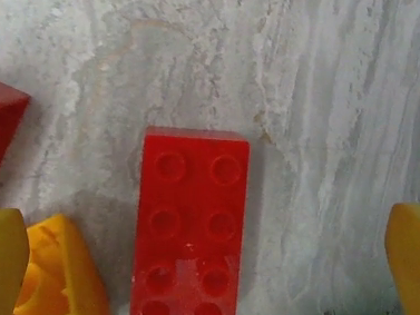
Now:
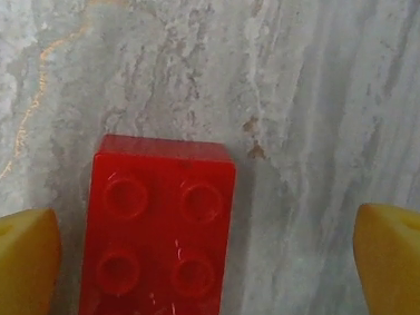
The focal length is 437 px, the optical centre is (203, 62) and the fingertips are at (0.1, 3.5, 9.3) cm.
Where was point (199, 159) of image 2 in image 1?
[223, 139]
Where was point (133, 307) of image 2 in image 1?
[176, 254]
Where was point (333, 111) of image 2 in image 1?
[324, 106]
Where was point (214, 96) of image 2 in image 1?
[230, 95]
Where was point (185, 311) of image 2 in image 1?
[214, 255]
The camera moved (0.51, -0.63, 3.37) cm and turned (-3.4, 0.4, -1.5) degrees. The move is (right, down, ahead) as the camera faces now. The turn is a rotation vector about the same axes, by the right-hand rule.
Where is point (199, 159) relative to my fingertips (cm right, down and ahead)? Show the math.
Match in image 1: (223, 139)
Lens distortion: small
With the camera's turn undone = (223, 139) rotated by (3.4, -0.4, 1.5) degrees = (218, 113)
Shift in y = 113 - 159 = -46 px
Pixels from centre = 113 - 62 = 51 px
Depth = (focal length * move down - pixels from centre * move ahead) / shift = (437 * (-0.63) - 51 * 3.37) / (-46) = (-275.31 - 171.87) / (-46) = -447.18 / (-46) = 9.7 cm
Right of the camera = (x - centre x) * depth / focal length = (199 - 203) * 9.7 / 437 = -0.1 cm
Down from the camera = (y - centre y) * depth / focal length = (159 - 62) * 9.7 / 437 = 2.2 cm
Offset = (right, down, depth) - fingertips = (-0.1, 2.2, 9.7) - (0.1, 3.5, 9.3) = (-0.2, -1.3, 0.4) cm
Between the fingers? maybe
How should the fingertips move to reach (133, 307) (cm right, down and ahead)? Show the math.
Match in image 1: (176, 254)
Lens distortion: small
With the camera's turn undone = (176, 254) rotated by (3.4, -0.4, 1.5) degrees = (169, 223)
Shift in y = 223 - 307 = -84 px
Pixels from centre = 223 - 62 = 161 px
Depth = (focal length * move down - pixels from centre * move ahead) / shift = (437 * (-0.63) - 161 * 3.37) / (-84) = (-275.31 - 542.57) / (-84) = -817.88 / (-84) = 9.7 cm
Right of the camera = (x - centre x) * depth / focal length = (133 - 203) * 9.7 / 437 = -1.6 cm
Down from the camera = (y - centre y) * depth / focal length = (307 - 62) * 9.7 / 437 = 5.4 cm
Offset = (right, down, depth) - fingertips = (-1.6, 5.4, 9.7) - (0.1, 3.5, 9.3) = (-1.7, 1.9, 0.4) cm
Between the fingers? no
